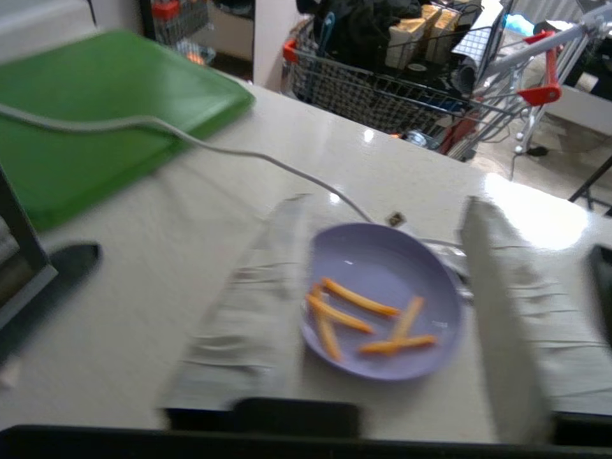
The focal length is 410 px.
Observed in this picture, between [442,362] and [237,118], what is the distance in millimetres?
463

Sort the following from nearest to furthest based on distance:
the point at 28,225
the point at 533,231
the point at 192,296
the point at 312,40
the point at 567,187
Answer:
1. the point at 28,225
2. the point at 192,296
3. the point at 533,231
4. the point at 312,40
5. the point at 567,187

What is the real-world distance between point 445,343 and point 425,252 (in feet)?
0.38

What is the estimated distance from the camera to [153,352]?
0.38 m

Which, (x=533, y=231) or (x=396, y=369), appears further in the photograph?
(x=533, y=231)

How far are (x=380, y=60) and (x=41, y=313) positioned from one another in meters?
0.93

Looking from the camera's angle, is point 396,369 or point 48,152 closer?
point 396,369

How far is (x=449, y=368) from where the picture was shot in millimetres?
414

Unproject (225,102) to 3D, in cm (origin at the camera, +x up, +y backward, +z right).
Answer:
(19.1, -63.2, -11.9)

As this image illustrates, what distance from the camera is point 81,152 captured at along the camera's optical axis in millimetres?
518

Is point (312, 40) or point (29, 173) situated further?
point (312, 40)

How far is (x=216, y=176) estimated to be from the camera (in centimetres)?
55.4

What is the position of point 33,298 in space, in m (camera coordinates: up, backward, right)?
(-0.059, -0.375, -0.233)

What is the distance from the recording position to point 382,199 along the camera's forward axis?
57.8 centimetres

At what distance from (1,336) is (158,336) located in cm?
11.6

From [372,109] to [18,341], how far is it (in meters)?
0.98

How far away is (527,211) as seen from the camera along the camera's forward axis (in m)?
0.61

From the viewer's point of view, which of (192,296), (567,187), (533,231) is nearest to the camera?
(192,296)

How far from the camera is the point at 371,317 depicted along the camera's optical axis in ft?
1.45

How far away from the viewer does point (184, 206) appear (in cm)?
51.1

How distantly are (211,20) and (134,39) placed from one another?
101.2 centimetres

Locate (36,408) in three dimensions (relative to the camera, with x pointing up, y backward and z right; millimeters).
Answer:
(-141, -341, -210)

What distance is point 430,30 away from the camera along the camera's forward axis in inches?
41.70
